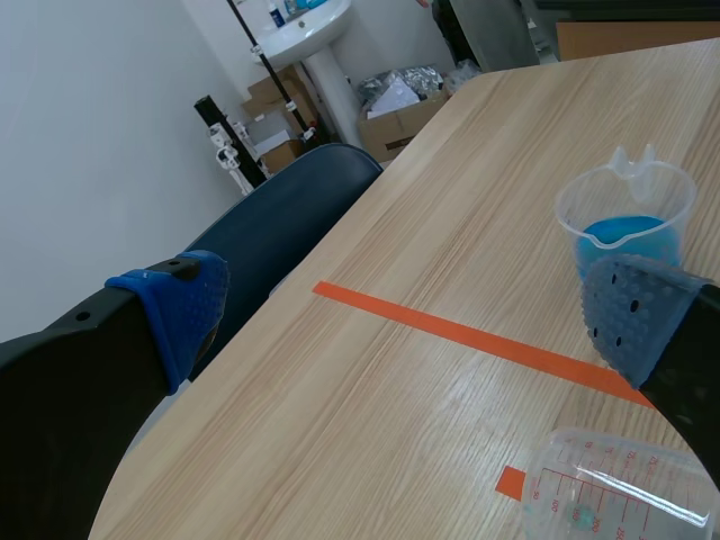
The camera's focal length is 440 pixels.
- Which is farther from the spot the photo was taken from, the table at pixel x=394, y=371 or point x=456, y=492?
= table at pixel x=394, y=371
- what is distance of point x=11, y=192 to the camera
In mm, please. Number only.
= 998
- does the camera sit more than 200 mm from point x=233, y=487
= Yes
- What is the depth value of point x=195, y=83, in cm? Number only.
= 213.0
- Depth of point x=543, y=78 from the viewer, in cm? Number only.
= 70.6
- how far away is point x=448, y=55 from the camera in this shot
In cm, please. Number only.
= 249.1
